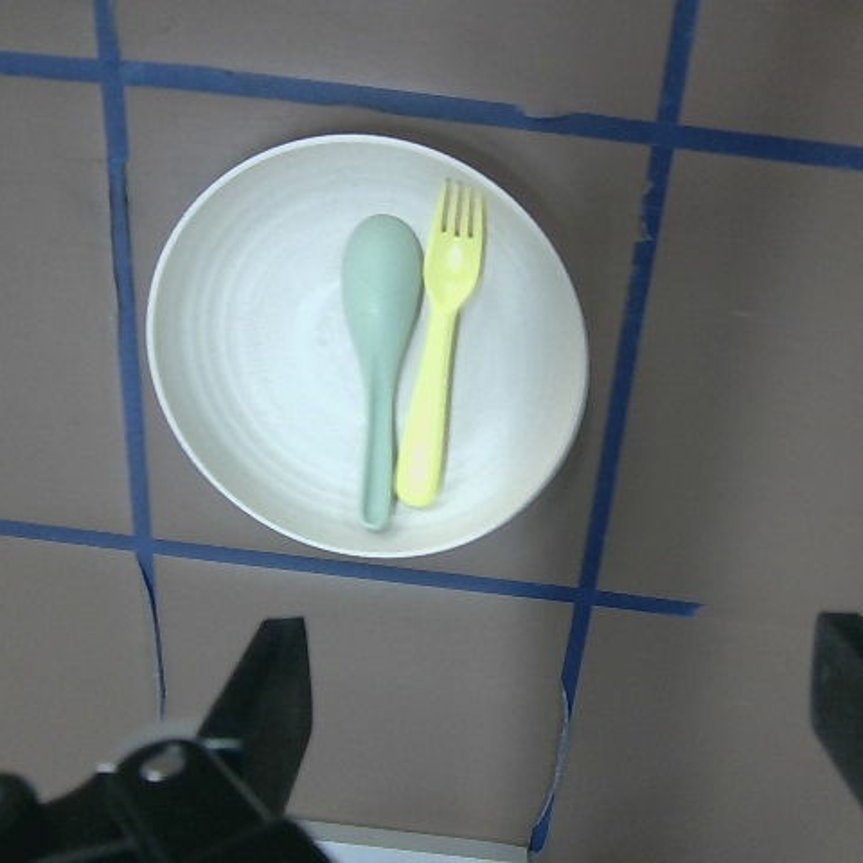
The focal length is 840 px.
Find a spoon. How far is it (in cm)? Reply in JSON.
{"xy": [382, 252], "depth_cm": 37.2}
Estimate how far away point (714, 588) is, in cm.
45.0
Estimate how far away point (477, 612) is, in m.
0.460
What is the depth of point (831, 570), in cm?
44.4
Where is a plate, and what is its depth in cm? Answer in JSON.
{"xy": [258, 385], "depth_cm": 40.5}
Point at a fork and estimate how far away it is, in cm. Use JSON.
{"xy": [453, 256], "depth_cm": 37.1}
